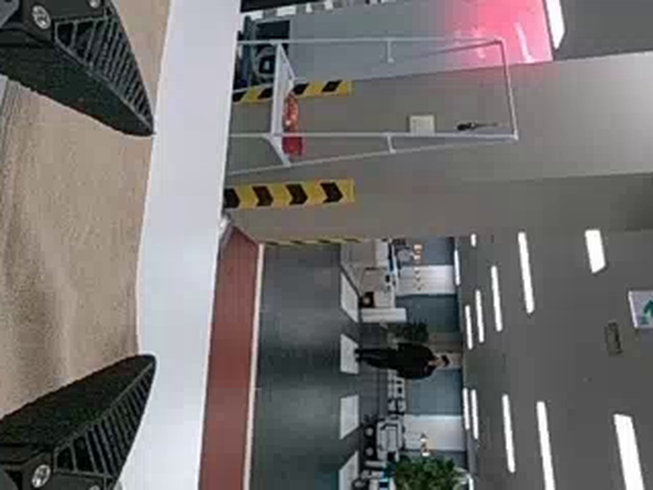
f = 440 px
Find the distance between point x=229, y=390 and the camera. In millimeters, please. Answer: Roughly 2661 mm from the viewpoint.
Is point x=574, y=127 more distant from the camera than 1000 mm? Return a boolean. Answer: true
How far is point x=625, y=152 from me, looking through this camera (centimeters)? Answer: Roughly 204.5 cm from the viewpoint.
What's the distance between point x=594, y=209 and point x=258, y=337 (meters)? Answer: Around 2.279 m, point to point.
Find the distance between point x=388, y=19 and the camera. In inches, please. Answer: 101.3 in from the camera.
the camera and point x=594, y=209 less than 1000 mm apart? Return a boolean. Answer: false
